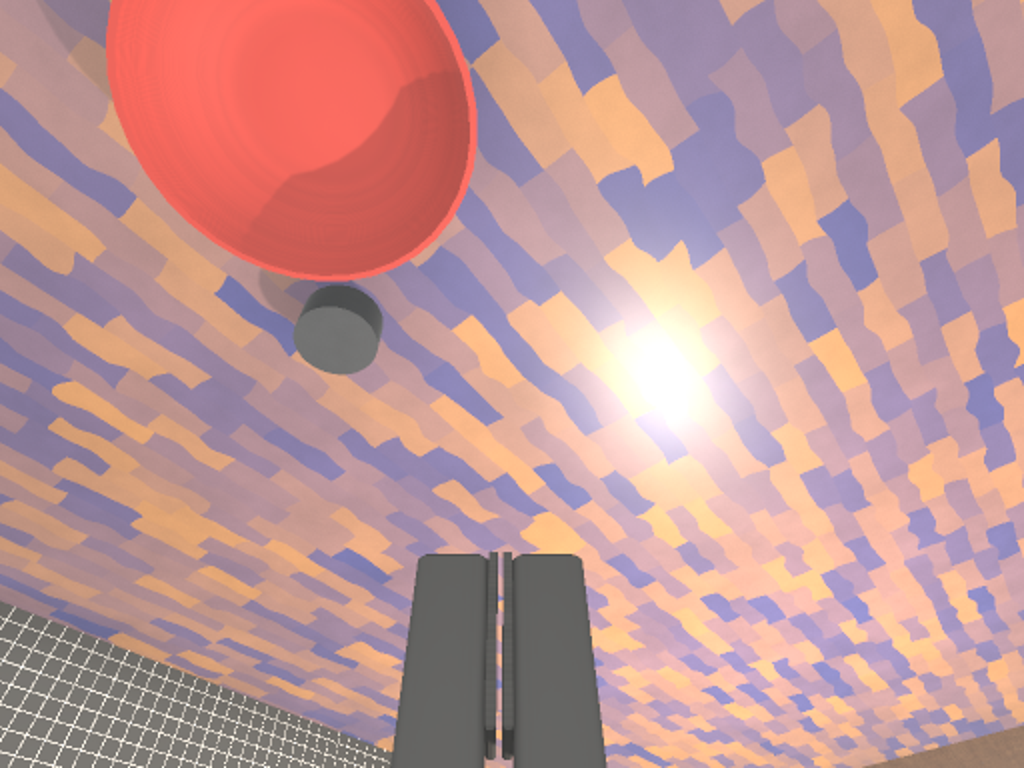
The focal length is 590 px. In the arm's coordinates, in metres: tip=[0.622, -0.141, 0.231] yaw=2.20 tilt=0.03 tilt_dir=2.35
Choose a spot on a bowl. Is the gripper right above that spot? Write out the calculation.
Bowl: pixel (299, 125)
Spot straight below the gripper: (488, 163)
Gap right in the picture ≈ -0.086 m
Gap up in the picture ≈ 0.018 m
Picture right, in the arm's axes = (cos(yaw), sin(yaw)) = (cos(2.20), sin(2.20)) = (-0.589, 0.808)
Picture up, in the arm's axes = (-sin(yaw), cos(yaw)) = (-0.808, -0.589)
Move = gap right × picture right + gap up × picture up = -0.086 × (-0.589, 0.808) + 0.018 × (-0.808, -0.589) = (0.036, -0.080) m
Goal = tip + move = (0.622, -0.141) + (0.036, -0.080) = (0.658, -0.221) m
Length of the move = √(0.036² + (-0.080)²) = 0.088 m
Lined up (within 0.02 m)? 0.088 ≥ 0.02, so no
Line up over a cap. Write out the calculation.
Cap: pixel (339, 331)
Spot straight below the gripper: (488, 163)
Gap right in the picture ≈ -0.081 m
Gap up in the picture ≈ -0.081 m
Picture right, in the arm's axes = (cos(yaw), sin(yaw)) = (cos(2.20), sin(2.20)) = (-0.589, 0.808)
Picture up, in the arm's axes = (-sin(yaw), cos(yaw)) = (-0.808, -0.589)
Move = gap right × picture right + gap up × picture up = -0.081 × (-0.589, 0.808) + (-0.081) × (-0.808, -0.589) = (0.113, -0.018) m
Goal = tip + move = (0.622, -0.141) + (0.113, -0.018) = (0.735, -0.159) m
Length of the move = √(0.113² + (-0.018)²) = 0.114 m
Lined up before moving (within 0.02 m)? 0.114 ≥ 0.02, so no
